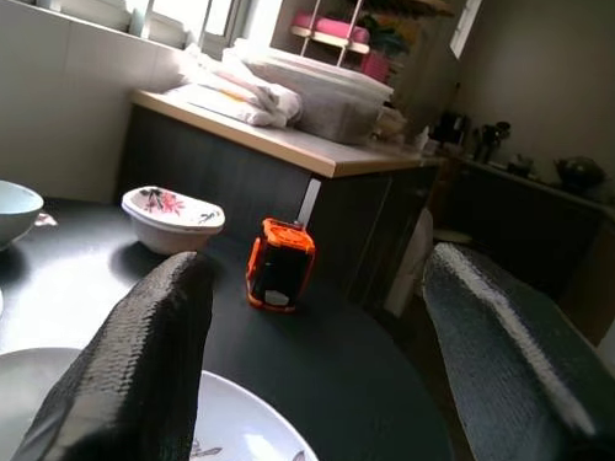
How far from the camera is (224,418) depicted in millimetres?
328

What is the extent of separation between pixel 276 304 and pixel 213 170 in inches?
12.74

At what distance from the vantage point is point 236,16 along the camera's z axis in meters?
1.145

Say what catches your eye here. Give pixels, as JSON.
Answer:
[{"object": "clear lidded tub", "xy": [319, 92]}]

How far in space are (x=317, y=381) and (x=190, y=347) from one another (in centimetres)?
39.4

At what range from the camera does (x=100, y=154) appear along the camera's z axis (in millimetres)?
826

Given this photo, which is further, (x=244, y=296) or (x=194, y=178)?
(x=194, y=178)

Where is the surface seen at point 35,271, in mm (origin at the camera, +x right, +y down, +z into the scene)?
(-275, 41, 480)

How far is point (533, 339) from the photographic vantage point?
6.7cm

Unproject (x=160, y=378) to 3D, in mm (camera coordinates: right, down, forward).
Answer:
(-19, 19, 63)

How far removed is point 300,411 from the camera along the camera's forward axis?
0.398 metres

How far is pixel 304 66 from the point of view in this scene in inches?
37.83

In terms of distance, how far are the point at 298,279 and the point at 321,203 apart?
23.0 cm

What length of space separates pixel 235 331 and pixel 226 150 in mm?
383

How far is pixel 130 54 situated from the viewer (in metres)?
0.810

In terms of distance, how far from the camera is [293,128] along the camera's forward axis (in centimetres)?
99.1

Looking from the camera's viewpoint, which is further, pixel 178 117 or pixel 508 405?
pixel 178 117

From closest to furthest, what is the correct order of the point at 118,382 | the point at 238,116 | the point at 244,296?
the point at 118,382 → the point at 244,296 → the point at 238,116
